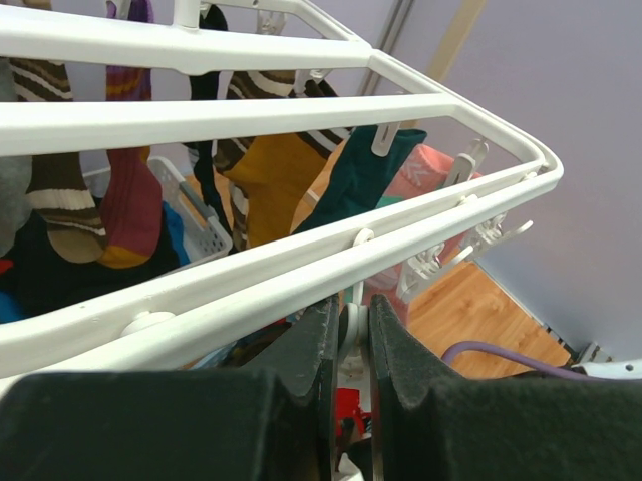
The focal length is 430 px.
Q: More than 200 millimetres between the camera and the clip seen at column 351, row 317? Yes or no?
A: No.
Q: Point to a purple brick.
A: This image doesn't seem to have a purple brick in it.
